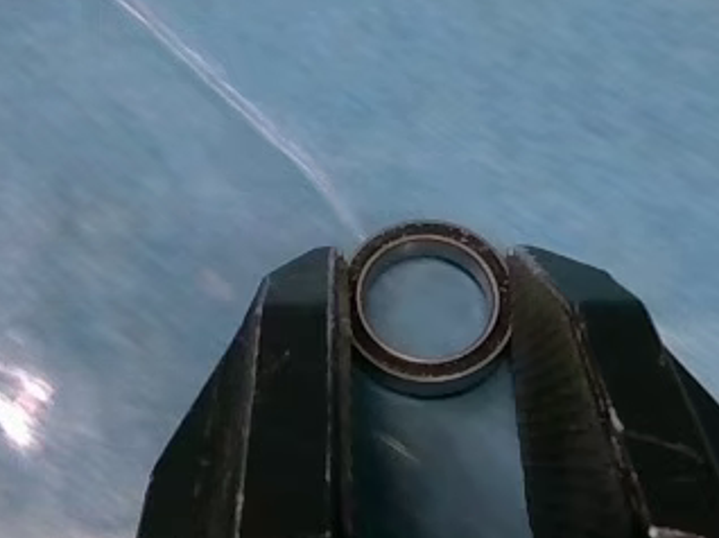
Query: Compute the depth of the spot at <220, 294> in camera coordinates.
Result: about 11.0 centimeters
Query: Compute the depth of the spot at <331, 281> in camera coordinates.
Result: about 8.7 centimeters
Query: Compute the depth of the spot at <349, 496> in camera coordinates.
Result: about 6.8 centimeters
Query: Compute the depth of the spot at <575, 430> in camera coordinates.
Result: about 7.6 centimeters
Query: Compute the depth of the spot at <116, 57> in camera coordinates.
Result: about 12.6 centimeters
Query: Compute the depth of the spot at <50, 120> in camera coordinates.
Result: about 12.1 centimeters
